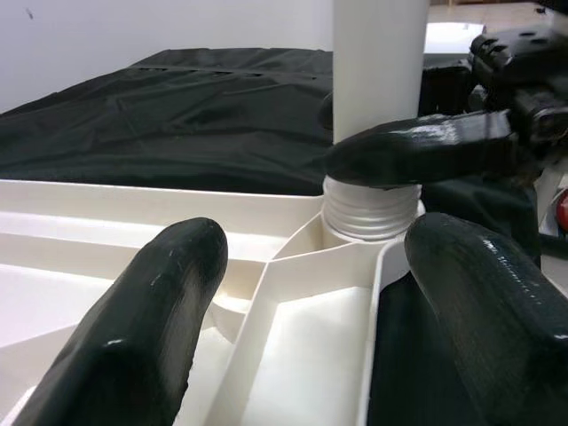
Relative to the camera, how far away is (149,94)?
468 mm

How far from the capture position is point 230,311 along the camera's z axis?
6.62 inches

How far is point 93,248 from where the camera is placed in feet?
0.681

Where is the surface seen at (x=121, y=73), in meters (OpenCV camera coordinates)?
(-0.267, -0.218, 0.573)

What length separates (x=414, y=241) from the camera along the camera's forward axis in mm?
97

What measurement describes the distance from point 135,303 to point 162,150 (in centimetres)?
30.7

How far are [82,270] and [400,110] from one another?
20.2 centimetres

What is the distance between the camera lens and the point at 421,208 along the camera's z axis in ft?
0.667

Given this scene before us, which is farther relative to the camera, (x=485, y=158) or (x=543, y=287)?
(x=485, y=158)

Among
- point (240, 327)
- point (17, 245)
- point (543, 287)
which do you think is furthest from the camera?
point (17, 245)

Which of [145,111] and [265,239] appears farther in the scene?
[145,111]

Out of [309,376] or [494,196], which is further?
[494,196]

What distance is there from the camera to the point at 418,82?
0.473 ft

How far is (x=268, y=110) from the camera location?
1.245 ft

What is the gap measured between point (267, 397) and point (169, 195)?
143 millimetres

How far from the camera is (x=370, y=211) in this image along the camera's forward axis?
166 millimetres

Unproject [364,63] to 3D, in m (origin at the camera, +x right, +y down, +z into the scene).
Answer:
(0.029, -0.055, 0.135)

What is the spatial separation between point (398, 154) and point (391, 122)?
0.051ft

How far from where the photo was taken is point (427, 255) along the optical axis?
0.089 m

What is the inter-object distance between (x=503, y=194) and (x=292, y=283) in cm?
16.8

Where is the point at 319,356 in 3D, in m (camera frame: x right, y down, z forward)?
(0.014, 0.064, 0.157)

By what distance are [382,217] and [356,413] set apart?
0.268 ft

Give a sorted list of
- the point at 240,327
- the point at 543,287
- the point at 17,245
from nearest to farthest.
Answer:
1. the point at 543,287
2. the point at 240,327
3. the point at 17,245
